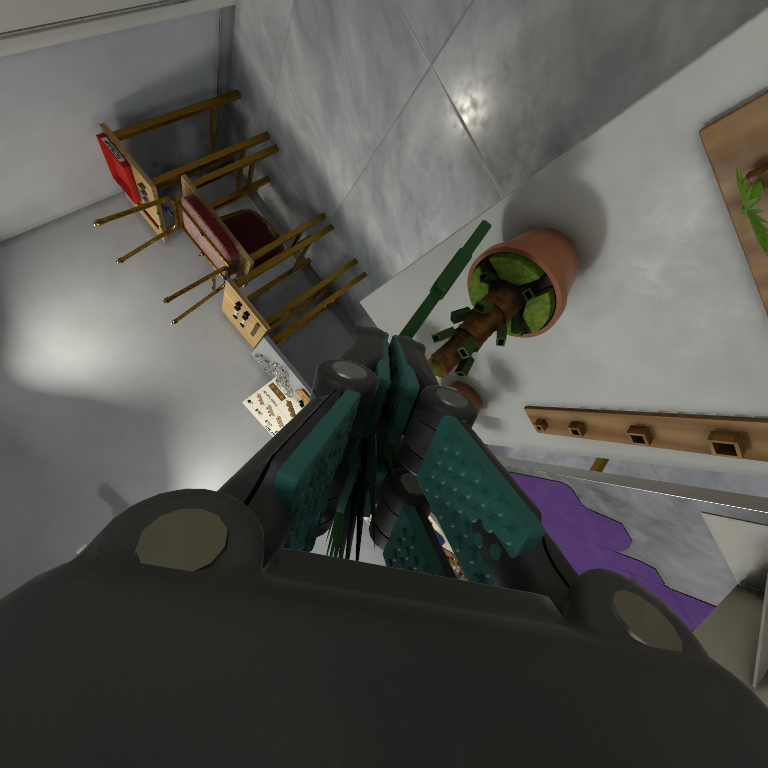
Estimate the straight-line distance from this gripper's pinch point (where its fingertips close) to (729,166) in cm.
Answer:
47.6

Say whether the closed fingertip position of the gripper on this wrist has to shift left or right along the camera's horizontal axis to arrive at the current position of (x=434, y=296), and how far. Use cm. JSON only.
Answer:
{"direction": "right", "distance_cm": 2.9}

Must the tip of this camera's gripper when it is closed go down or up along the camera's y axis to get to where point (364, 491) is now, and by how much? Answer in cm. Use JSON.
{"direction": "down", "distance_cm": 2.2}

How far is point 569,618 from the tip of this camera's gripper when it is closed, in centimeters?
9.2

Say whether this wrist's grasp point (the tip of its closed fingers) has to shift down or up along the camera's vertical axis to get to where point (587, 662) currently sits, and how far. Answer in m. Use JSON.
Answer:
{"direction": "down", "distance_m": 0.019}

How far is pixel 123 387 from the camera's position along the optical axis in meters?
2.10

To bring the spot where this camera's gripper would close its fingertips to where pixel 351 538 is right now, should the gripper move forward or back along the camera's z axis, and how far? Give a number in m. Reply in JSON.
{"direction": "back", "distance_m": 0.028}

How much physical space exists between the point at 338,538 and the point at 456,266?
0.13 m

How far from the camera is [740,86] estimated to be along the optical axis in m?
0.32

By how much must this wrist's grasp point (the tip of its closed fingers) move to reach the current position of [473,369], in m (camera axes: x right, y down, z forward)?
(0.232, -0.046, 0.743)

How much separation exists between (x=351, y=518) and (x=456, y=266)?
0.417 feet

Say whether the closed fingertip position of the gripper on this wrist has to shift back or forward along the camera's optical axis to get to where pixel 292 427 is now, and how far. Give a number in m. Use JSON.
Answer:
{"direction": "back", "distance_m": 0.063}

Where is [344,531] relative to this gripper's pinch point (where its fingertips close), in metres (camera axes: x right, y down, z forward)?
(-0.009, 0.042, -0.012)

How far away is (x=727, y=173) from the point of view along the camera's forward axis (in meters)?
0.35

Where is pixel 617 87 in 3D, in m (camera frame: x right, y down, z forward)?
(0.616, -0.782, 0.904)

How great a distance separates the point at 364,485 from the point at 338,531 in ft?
0.13

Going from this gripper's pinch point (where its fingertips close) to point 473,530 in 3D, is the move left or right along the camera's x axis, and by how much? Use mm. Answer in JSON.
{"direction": "right", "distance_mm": 22}

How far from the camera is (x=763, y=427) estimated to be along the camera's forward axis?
1.578 feet

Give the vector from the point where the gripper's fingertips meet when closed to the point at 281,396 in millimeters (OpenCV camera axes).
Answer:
(-693, 76, 2202)

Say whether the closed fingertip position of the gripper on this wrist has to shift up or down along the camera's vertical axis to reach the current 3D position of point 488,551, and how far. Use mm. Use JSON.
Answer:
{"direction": "down", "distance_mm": 21}
